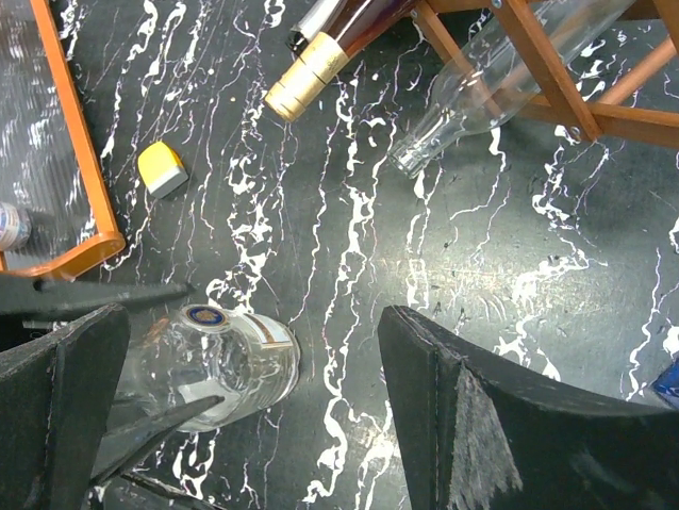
Measured sideways from the fingers, the position of the bottle seen at (479,96) is sixteen centimetres right.
In the left-right direction, the small yellow block seen at (163,175) is displaced from the claw by eleven centimetres left.
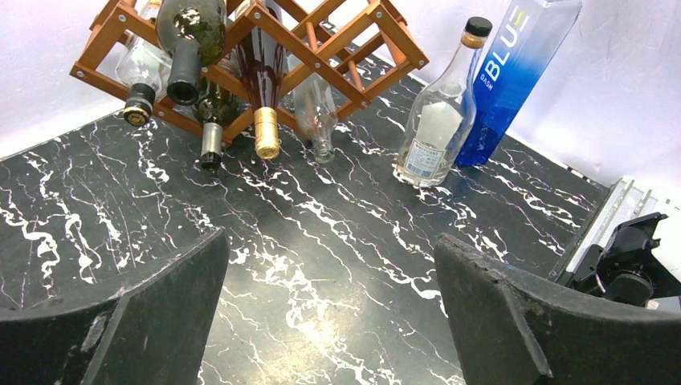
Measured sideways from the fingers, the position of the rack seen at (119,22) is twenty-five centimetres left.
In the left-right direction, the black cap seen at (479,26) is displaced from the claw by sixteen centimetres right.
